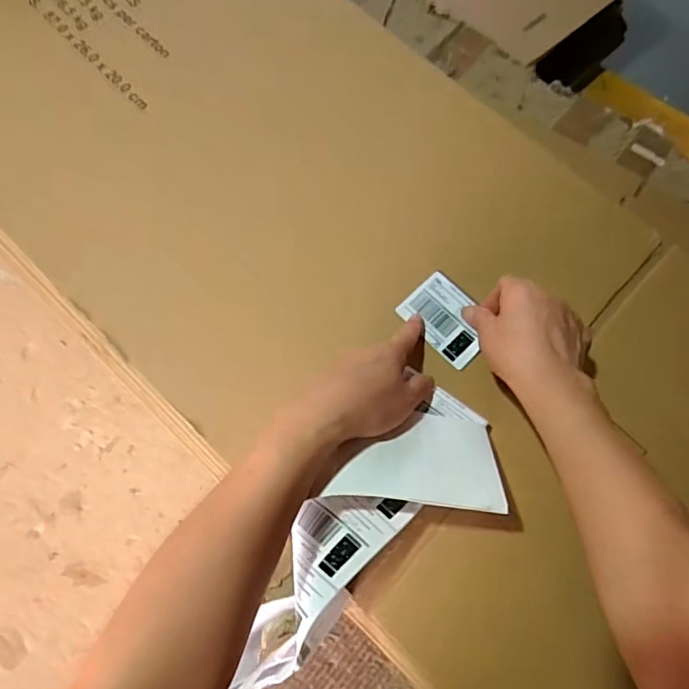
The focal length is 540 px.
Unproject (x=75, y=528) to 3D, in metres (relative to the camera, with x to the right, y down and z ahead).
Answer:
(-0.291, 0.198, 0.583)

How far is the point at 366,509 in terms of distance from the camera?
402 millimetres

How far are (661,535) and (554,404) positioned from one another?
0.099 metres

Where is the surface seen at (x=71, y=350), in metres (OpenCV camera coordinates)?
(-0.326, 0.007, 0.644)

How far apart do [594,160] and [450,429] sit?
19.01 inches

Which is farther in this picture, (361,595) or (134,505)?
(134,505)

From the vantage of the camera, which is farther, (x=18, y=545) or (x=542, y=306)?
(x=18, y=545)

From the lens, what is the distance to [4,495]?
58.7cm

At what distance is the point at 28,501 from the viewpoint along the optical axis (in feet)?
1.921

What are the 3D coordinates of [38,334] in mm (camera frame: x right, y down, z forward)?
(-376, -12, 663)

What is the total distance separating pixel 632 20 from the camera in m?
1.677

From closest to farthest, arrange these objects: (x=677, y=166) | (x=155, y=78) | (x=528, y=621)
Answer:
(x=528, y=621), (x=155, y=78), (x=677, y=166)

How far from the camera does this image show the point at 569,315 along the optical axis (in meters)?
0.419

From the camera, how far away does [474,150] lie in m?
0.587

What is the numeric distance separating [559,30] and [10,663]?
5.022ft

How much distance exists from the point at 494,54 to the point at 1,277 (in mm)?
742

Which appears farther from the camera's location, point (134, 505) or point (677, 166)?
point (677, 166)

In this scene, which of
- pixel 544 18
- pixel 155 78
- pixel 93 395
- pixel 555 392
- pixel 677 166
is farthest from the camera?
pixel 544 18

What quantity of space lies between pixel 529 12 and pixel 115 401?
1.276m

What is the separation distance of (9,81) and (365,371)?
1.517 feet

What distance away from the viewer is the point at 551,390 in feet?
1.239

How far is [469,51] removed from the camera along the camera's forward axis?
78.3cm

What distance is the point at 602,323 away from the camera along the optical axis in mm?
510
